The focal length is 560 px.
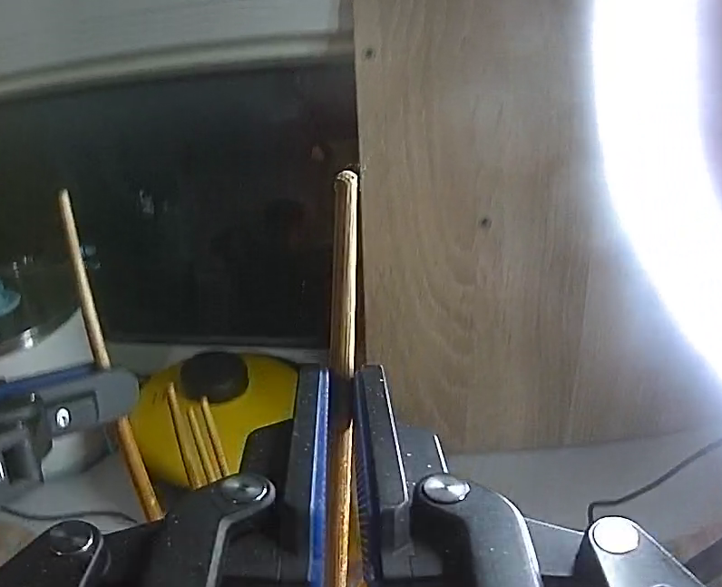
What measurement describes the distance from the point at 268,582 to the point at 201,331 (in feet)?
1.801

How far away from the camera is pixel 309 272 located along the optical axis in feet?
1.810

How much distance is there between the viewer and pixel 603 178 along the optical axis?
381mm

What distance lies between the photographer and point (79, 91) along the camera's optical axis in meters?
0.462

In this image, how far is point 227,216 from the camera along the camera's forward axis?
0.527m

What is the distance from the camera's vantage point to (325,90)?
1.511 ft

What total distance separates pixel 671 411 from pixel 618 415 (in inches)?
2.26

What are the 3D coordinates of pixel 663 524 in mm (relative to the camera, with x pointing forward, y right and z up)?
(374, 242, -191)

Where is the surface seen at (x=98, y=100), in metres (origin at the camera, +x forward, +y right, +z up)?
(0.468, -0.251, 0.180)

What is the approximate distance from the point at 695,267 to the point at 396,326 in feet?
0.909

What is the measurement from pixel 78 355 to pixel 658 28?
1.504ft

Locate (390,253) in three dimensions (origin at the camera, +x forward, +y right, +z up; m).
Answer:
(0.411, 0.022, 0.029)

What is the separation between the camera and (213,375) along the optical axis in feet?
1.273

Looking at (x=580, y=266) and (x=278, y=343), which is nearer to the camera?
(x=580, y=266)

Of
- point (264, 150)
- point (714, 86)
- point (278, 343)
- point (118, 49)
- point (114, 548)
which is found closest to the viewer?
point (114, 548)

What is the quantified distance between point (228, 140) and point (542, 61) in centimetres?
28.6

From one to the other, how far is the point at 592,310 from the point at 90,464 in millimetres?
453

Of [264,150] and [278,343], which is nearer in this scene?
[264,150]

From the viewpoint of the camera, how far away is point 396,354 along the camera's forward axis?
1.449 ft

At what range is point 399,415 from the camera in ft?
1.519

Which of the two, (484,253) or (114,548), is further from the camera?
(484,253)

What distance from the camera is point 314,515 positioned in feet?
0.260

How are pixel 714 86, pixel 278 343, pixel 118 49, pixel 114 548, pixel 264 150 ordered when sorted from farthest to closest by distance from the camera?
pixel 278 343 > pixel 264 150 > pixel 118 49 > pixel 714 86 > pixel 114 548
